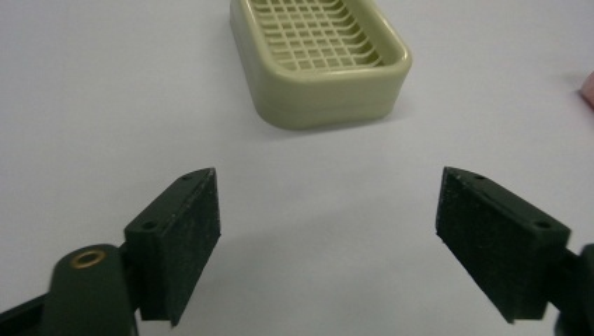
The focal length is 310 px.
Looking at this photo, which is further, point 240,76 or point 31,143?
point 240,76

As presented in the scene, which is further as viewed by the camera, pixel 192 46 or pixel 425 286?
pixel 192 46

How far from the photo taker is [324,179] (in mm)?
150

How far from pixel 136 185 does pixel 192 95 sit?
0.06 m

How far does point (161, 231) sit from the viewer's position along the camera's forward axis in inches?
2.47

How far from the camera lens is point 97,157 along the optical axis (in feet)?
0.46

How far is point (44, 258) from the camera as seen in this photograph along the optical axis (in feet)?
0.37

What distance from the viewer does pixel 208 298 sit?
0.372 ft

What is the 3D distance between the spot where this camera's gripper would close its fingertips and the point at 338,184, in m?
0.04

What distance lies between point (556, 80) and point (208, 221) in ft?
0.90

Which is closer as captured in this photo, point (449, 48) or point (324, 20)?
point (324, 20)

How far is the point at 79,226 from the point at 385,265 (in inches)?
5.02

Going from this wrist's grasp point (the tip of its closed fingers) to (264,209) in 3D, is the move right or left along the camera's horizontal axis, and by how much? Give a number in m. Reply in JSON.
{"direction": "left", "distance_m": 0.024}

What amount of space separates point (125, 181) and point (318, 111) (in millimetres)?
98

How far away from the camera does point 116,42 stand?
0.19 metres

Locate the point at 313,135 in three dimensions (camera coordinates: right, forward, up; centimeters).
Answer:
(0.9, 16.6, 1.8)

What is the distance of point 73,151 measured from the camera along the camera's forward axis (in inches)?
5.53

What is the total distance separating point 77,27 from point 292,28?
0.13 metres

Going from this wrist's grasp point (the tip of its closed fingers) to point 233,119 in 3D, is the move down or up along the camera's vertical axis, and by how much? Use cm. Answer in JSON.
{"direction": "up", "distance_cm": 3.4}

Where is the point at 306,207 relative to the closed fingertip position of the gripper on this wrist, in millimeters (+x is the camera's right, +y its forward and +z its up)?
(-5, 27, -11)

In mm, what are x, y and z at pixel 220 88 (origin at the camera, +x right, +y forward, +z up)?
(-44, 176, 46)

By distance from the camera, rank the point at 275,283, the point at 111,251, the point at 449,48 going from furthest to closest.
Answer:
the point at 449,48, the point at 275,283, the point at 111,251

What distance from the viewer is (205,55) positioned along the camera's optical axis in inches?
7.48

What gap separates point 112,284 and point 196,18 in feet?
0.67

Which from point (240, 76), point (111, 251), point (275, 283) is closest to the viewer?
point (111, 251)

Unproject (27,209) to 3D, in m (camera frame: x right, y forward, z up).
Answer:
(-0.110, 0.123, -0.017)

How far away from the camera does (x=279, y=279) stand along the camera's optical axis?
4.76 inches
